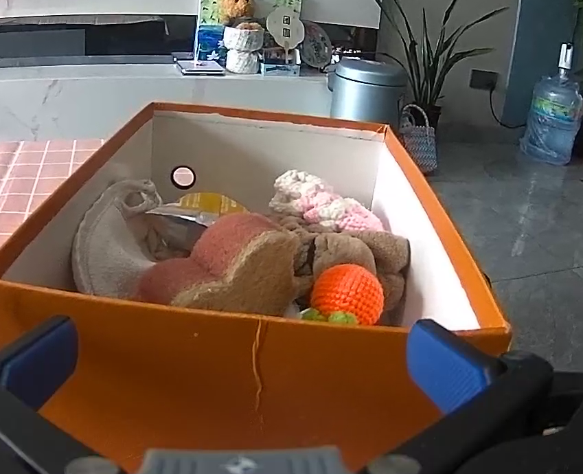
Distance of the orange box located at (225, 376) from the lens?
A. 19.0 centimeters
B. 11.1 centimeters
A
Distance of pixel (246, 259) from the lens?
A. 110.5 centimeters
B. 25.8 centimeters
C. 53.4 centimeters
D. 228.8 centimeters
B
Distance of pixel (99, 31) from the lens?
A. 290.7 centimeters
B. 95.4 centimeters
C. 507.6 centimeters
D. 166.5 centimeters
D
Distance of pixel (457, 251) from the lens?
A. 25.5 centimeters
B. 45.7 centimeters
A
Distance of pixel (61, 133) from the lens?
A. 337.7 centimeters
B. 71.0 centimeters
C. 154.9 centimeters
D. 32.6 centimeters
C
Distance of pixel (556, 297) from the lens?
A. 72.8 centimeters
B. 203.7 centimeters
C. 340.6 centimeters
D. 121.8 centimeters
D
